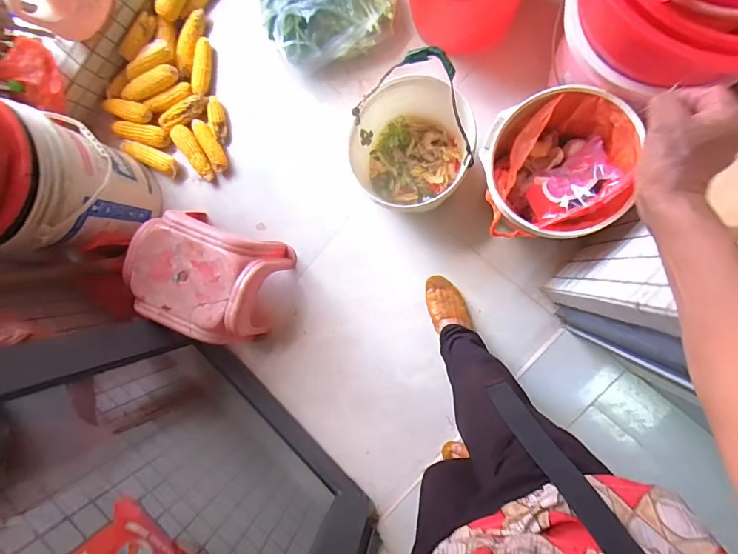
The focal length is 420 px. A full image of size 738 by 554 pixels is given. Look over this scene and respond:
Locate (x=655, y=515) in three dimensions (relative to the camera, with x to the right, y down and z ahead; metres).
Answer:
(0.255, 0.212, 0.384)

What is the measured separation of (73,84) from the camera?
43.36 inches

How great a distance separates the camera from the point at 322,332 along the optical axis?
1.18 m

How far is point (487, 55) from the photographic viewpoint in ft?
3.81

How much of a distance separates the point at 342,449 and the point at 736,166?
1.01m

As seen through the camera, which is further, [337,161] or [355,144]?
[337,161]

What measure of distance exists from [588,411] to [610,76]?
73.7cm

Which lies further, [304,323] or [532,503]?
[304,323]

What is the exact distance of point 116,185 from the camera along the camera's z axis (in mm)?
1035

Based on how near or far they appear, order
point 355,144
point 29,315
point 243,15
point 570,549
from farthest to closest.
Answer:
point 243,15, point 29,315, point 355,144, point 570,549

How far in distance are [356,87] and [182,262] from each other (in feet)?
2.09

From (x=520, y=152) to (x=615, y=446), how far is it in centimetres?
70.8

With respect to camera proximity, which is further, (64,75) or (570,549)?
(64,75)

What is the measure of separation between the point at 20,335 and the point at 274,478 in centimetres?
67.6

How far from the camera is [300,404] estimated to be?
45.70 inches

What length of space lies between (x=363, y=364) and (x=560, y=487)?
0.77 metres

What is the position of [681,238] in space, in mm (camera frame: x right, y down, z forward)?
(236, -29, 327)

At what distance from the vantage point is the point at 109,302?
1.30 metres

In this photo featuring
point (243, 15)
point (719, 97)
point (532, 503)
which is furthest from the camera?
point (243, 15)

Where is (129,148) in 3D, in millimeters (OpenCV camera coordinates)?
(-699, -374, 1202)

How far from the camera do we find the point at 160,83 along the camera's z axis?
116.8cm

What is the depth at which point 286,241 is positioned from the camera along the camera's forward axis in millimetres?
1172

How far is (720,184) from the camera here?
53.6 cm
